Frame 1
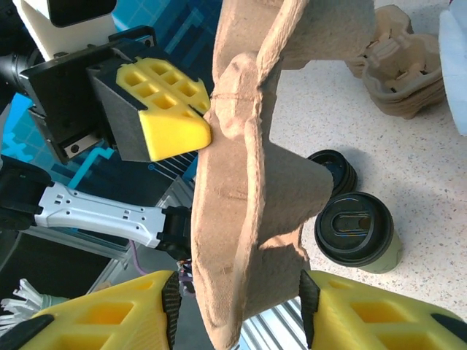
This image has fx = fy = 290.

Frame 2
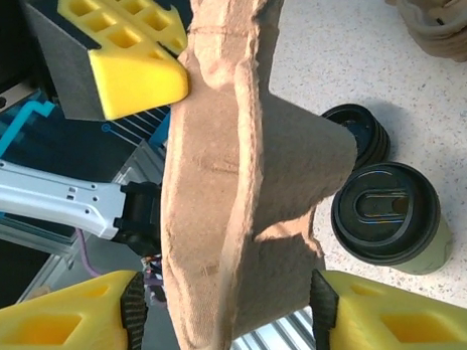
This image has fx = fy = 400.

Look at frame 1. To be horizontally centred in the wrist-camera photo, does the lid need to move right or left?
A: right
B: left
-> B
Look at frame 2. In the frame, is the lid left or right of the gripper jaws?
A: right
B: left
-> A
